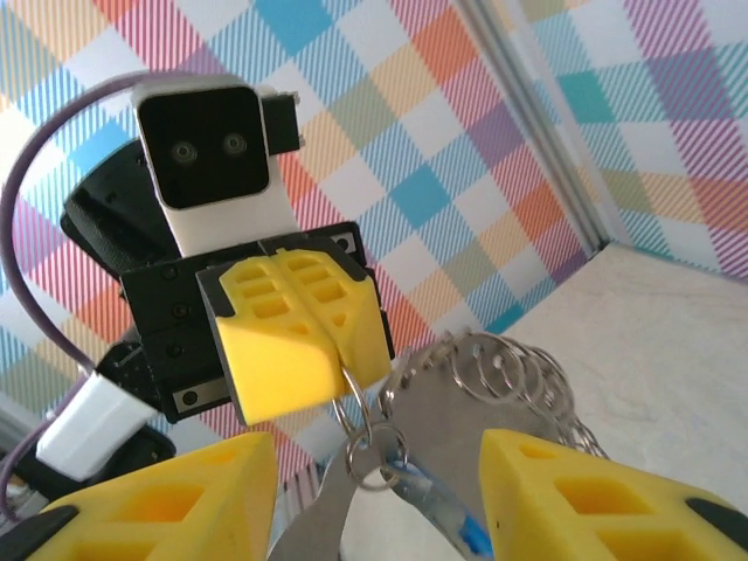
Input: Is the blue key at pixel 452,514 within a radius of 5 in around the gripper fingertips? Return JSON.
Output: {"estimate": true}
